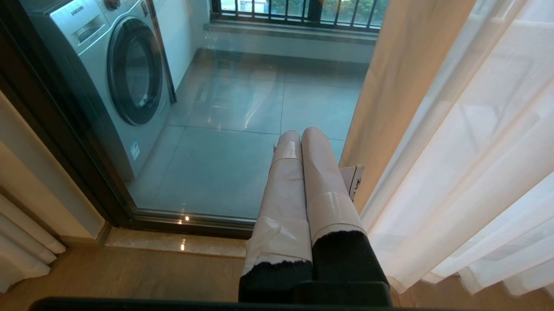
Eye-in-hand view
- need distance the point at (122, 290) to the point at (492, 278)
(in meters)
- Roughly 1.372 m.
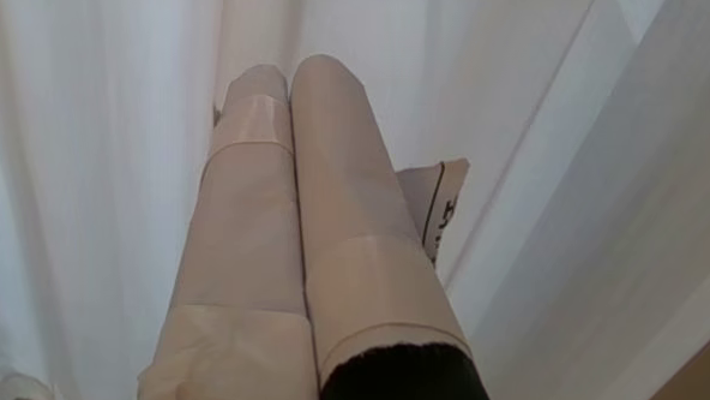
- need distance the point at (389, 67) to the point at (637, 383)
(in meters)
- Roughly 0.417 m.
